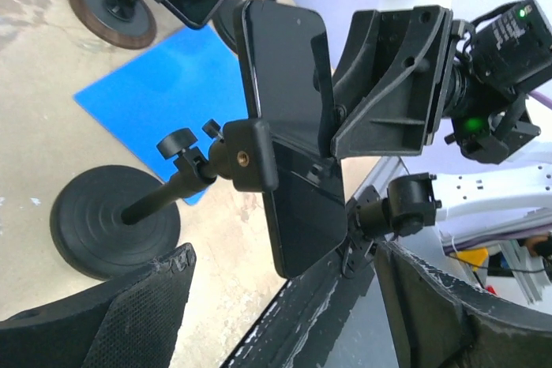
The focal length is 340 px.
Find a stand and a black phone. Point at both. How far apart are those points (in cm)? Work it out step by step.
Stand: pixel (119, 19), depth ≈ 38.5 cm
Black phone: pixel (280, 30), depth ≈ 17.2 cm
Difference across the image ≈ 23.4 cm
Depth difference = 38.5 − 17.2 = 21.3 cm
Total distance = √(difference across the image² + depth difference²) = √(23.4² + 21.3²) = 31.6 cm
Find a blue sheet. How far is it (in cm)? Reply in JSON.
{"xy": [175, 89], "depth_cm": 41.9}
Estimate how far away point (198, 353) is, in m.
0.341
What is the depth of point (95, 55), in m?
0.362
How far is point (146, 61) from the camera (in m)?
0.401
